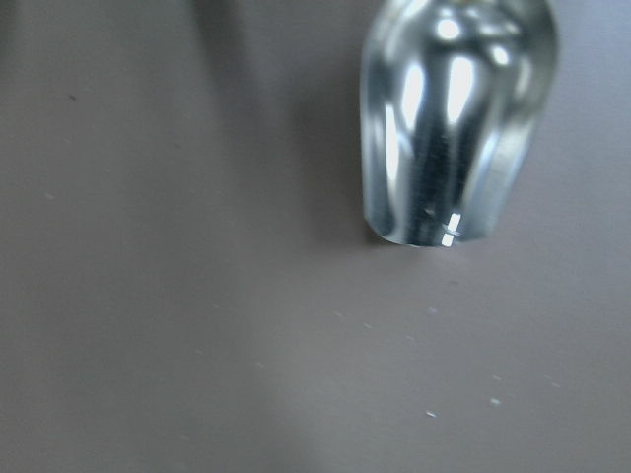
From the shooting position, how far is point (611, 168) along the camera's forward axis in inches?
10.88

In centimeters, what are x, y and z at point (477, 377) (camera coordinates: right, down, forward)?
(9.8, 8.7, 27.7)

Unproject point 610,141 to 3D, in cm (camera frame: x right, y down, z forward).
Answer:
(17.8, -5.7, 27.6)

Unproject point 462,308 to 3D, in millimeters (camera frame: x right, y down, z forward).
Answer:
(88, 45, 275)

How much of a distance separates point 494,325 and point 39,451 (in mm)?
281

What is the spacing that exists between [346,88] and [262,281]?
124 mm

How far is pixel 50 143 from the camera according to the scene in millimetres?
261

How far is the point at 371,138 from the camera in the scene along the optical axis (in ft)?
0.81

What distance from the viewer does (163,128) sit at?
0.26 m

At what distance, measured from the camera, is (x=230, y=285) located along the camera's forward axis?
26.9 cm

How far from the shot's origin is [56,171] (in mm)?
262

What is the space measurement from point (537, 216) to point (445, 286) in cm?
7.0

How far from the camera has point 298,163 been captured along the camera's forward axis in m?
0.27

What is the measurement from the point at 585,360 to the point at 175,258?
0.840 feet

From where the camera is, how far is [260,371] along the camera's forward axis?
10.68 inches

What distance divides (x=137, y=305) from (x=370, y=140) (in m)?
0.16

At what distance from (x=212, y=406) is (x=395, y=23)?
9.36 inches

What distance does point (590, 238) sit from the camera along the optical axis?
27.7 centimetres
